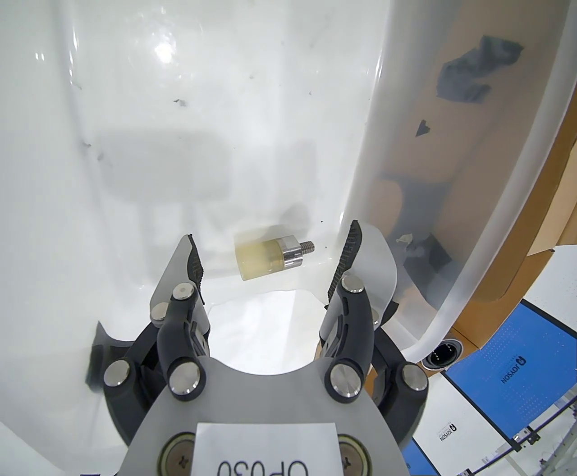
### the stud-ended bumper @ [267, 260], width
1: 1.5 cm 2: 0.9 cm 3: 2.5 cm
3

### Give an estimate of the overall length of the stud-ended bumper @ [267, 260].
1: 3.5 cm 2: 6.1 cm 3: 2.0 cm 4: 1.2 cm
2

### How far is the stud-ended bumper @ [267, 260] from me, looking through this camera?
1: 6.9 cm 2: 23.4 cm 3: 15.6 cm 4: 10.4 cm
3

